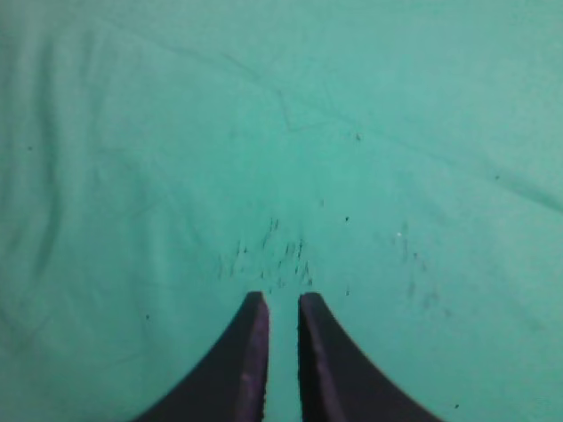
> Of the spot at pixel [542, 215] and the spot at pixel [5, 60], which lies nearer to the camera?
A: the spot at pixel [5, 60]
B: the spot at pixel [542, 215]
B
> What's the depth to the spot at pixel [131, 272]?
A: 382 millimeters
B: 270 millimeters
B
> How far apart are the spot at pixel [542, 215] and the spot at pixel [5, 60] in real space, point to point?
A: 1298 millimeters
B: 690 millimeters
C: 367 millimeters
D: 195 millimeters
C
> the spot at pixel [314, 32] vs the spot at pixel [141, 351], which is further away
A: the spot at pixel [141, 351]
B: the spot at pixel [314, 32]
B
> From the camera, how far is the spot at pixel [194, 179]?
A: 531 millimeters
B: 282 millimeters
B
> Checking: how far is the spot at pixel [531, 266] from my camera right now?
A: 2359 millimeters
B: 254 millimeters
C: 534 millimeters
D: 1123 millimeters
B
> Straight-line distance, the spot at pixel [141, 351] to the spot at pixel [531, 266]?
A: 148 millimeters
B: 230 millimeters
B
